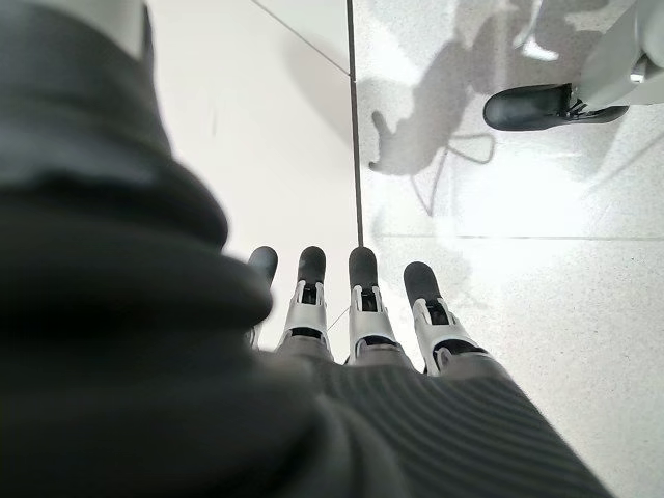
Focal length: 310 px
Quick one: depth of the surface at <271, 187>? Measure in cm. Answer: 35.6cm from the camera.
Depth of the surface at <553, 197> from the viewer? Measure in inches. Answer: Around 20.6in.
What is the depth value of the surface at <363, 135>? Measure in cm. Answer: Maybe 63.9cm.
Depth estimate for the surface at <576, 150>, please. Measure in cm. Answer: About 49.8cm.
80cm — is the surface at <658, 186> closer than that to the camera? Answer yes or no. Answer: yes
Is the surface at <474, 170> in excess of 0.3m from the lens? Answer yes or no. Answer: yes
